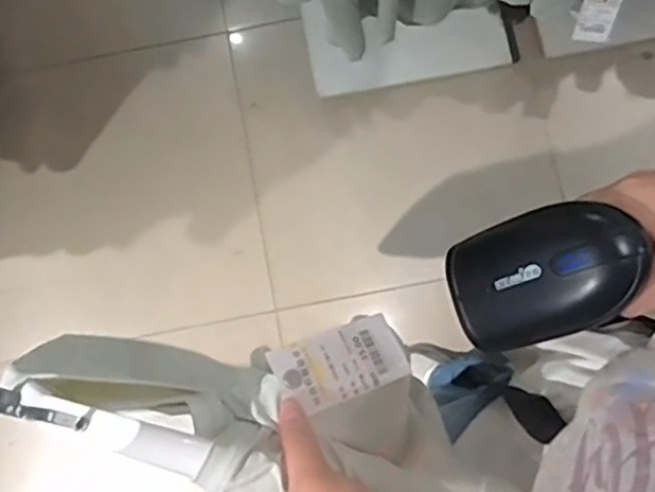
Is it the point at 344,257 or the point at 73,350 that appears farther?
the point at 344,257

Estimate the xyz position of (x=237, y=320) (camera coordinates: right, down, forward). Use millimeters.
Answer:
(-178, 149, 1343)

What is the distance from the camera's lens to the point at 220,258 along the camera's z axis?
136.0cm

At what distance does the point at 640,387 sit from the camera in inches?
12.69

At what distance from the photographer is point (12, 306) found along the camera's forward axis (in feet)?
4.434

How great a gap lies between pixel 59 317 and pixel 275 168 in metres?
0.524

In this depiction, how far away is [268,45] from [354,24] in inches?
24.34

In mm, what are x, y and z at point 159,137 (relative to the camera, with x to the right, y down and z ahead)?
(-349, -226, 1401)

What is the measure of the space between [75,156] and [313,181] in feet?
1.635

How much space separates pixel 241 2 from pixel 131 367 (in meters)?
1.112

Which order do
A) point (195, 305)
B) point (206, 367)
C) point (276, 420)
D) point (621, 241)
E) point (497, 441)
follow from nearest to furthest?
1. point (621, 241)
2. point (276, 420)
3. point (497, 441)
4. point (206, 367)
5. point (195, 305)

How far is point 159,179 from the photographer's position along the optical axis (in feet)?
4.551

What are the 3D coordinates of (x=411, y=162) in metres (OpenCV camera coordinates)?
(0.175, -0.173, 1.403)

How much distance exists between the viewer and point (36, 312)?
1346mm

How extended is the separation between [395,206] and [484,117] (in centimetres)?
27.4

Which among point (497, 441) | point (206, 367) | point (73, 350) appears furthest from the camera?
point (206, 367)

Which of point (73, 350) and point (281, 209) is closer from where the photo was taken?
point (73, 350)

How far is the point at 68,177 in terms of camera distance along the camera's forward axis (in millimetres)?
1398

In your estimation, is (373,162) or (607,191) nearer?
(607,191)

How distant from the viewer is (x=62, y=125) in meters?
1.417

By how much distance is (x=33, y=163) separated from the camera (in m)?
1.406

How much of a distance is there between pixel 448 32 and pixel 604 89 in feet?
1.186

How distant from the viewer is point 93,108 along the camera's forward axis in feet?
4.642
